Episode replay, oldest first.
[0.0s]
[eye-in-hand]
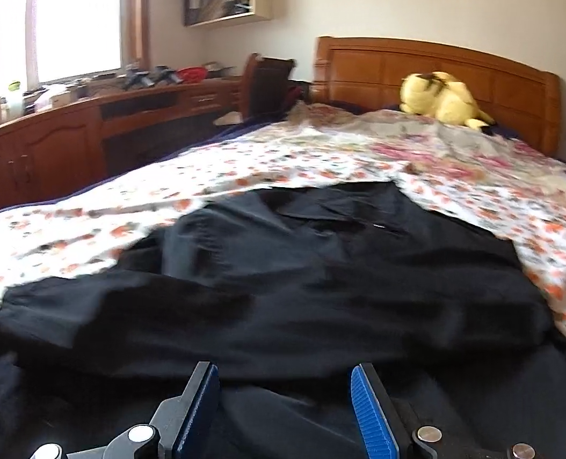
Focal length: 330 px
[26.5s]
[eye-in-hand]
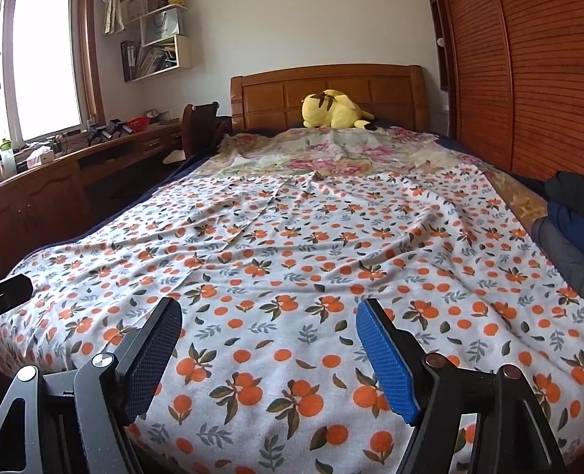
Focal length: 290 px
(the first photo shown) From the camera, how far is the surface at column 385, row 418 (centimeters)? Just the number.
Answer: 7.5
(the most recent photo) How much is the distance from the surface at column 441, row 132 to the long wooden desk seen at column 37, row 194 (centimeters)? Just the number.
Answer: 238.6
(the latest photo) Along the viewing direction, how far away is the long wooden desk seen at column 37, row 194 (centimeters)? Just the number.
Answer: 88.2
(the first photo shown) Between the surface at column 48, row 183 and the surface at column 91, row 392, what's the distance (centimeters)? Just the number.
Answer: 109.6
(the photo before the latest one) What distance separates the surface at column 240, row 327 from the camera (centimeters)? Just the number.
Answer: 20.8
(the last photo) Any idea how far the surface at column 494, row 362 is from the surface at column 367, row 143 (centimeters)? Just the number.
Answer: 135.2
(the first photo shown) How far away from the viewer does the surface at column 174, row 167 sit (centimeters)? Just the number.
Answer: 78.9
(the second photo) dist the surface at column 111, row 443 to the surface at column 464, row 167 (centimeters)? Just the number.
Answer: 99.9
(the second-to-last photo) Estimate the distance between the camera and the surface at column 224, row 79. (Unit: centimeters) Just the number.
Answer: 195.9
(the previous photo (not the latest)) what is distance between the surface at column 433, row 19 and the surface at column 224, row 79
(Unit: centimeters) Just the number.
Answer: 129.1
